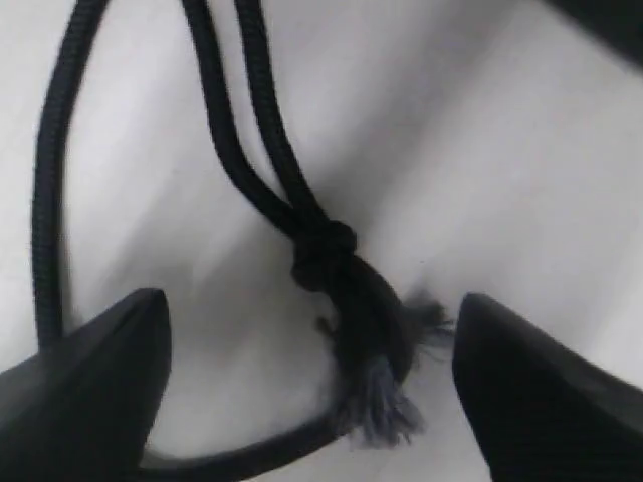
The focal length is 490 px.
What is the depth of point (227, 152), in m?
0.150
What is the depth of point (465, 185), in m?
0.161
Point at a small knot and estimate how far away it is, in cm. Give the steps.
Position in the image: (323, 250)
Endpoints: (295, 280), (343, 224)
Span in the image = sqrt((343 - 295)^2 + (280 - 224)^2) = 74 px
Actual span: about 2.3 cm
Distance = focal length * actual span / span in the image = 490 * 2.3 / 74 = 15.2 cm
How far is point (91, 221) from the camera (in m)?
0.149
